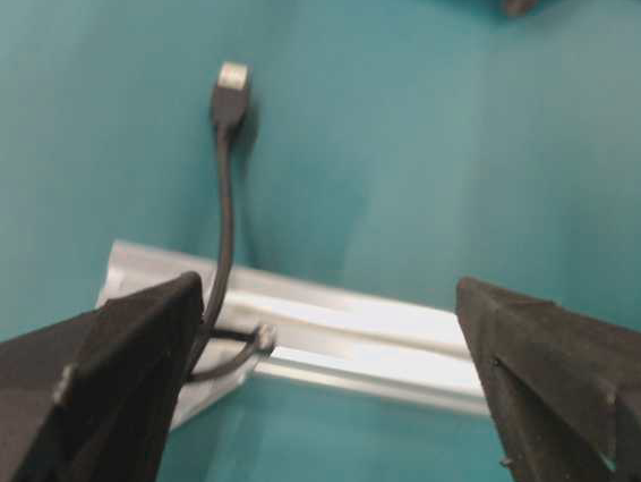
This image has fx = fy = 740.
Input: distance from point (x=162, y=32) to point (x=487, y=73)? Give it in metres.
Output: 0.167 metres
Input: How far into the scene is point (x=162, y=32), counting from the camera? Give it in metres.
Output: 0.341 metres
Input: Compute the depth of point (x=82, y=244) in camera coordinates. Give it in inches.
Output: 11.3 inches
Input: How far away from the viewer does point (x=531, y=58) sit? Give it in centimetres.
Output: 40.3 centimetres
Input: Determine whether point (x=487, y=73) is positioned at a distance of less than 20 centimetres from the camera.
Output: nope
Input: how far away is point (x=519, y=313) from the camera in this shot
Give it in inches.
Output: 4.5 inches
